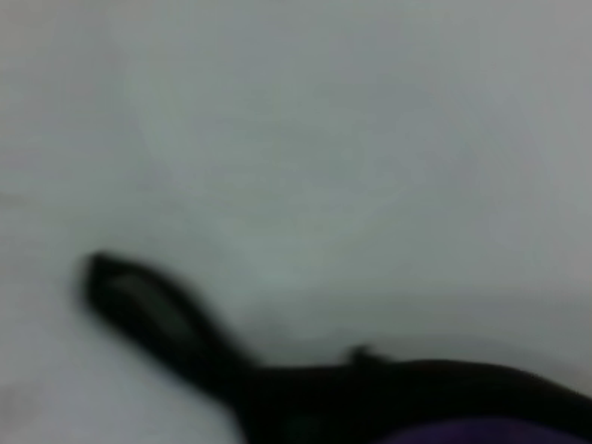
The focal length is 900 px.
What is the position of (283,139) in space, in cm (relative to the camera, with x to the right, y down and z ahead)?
(-0.3, -2.1, 23.1)

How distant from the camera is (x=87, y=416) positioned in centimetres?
20.1

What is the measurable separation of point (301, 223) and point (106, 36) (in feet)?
0.220

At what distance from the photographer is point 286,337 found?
0.714ft

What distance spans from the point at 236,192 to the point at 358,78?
4.7cm

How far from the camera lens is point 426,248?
0.235m

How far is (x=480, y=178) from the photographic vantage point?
0.799 feet

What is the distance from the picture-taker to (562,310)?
0.795ft

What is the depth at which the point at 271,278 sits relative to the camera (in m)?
0.221

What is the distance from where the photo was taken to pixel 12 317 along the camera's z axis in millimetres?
202

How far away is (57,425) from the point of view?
0.198 m

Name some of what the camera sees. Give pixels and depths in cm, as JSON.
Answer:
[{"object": "table", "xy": [353, 100], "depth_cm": 24.0}]

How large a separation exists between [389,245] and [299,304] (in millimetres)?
29

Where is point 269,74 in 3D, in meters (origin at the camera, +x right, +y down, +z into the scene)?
(-0.007, -0.038, 0.235)
